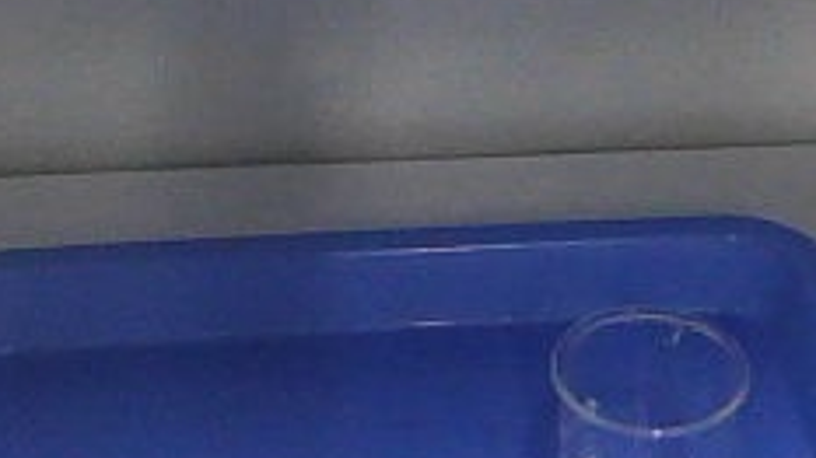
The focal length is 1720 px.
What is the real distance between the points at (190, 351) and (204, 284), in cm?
2.4
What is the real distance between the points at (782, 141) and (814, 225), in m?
0.07
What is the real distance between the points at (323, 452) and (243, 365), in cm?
5.4
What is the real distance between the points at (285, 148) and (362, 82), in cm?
4.6
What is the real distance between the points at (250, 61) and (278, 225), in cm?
7.7
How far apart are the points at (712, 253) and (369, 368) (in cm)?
13.4
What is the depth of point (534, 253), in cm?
63.9
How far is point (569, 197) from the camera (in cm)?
72.8
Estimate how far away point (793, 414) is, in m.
0.59
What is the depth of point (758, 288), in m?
0.64
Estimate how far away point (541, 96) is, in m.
0.77
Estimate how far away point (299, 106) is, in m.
0.76
